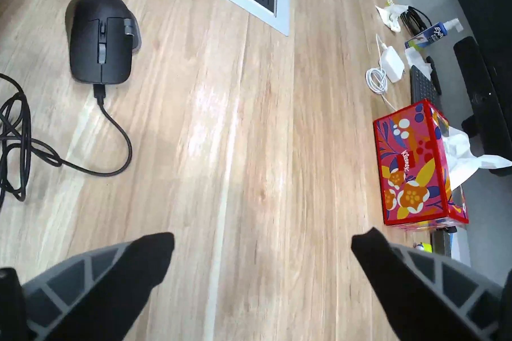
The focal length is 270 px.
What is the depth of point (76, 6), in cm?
24.3
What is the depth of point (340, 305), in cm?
38.2
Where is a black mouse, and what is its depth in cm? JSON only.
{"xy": [103, 32], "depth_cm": 24.4}
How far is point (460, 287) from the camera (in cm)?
6.6
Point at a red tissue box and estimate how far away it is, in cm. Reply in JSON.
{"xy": [418, 198], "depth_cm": 46.2}
